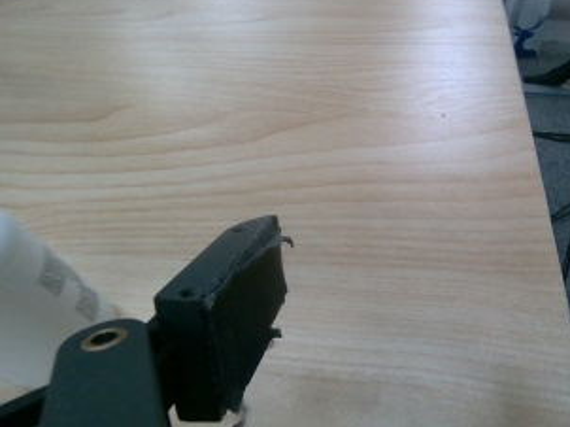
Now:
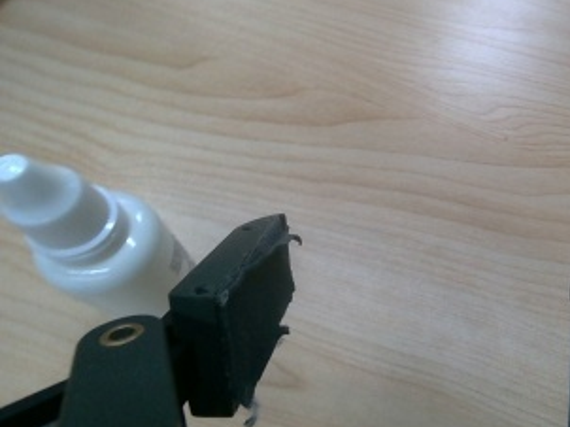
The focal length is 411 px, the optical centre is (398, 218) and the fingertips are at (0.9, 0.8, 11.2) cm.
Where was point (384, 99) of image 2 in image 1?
[309, 106]
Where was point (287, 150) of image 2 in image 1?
[210, 170]
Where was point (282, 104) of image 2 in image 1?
[202, 131]
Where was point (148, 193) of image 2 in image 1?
[53, 241]
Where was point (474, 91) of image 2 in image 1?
[403, 82]
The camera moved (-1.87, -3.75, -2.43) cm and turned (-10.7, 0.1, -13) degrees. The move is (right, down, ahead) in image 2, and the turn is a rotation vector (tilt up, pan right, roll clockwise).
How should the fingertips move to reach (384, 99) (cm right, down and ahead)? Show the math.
Match in image 1: (309, 106)
Lens distortion: small
Without the rotation = (309, 106) rotated by (10.7, -0.1, 13) degrees = (340, -1)
Parallax in y = -1 - 99 = -100 px
Pixels from centre = -1 - 218 = -219 px
Depth = (focal length * move down - pixels from centre * move ahead) / parallax = (411 * (-3.75) - (-219) * (-2.43)) / (-100) = (-1541.25 - 532.17) / (-100) = -2073.42 / (-100) = 20.7 cm
Right of the camera = (x - centre x) * depth / focal length = (384 - 398) * 20.7 / 411 = -0.7 cm
Down from the camera = (y - centre y) * depth / focal length = (99 - 218) * 20.7 / 411 = -6.0 cm
Offset = (right, down, depth) - fingertips = (-0.7, -6.0, 20.7) - (0.9, 0.8, 11.2) = (-1.6, -6.8, 9.5) cm
Between the fingers? no
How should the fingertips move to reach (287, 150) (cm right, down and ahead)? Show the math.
Match in image 1: (210, 170)
Lens distortion: small
Without the rotation = (210, 170) rotated by (10.7, -0.1, 13) degrees = (225, 46)
Parallax in y = 46 - 150 = -104 px
Pixels from centre = 46 - 218 = -172 px
Depth = (focal length * move down - pixels from centre * move ahead) / parallax = (411 * (-3.75) - (-172) * (-2.43)) / (-104) = (-1541.25 - 417.96) / (-104) = -1959.21 / (-104) = 18.8 cm
Right of the camera = (x - centre x) * depth / focal length = (287 - 398) * 18.8 / 411 = -5.1 cm
Down from the camera = (y - centre y) * depth / focal length = (150 - 218) * 18.8 / 411 = -3.1 cm
Offset = (right, down, depth) - fingertips = (-5.1, -3.1, 18.8) - (0.9, 0.8, 11.2) = (-6.0, -3.9, 7.6) cm
Between the fingers? no
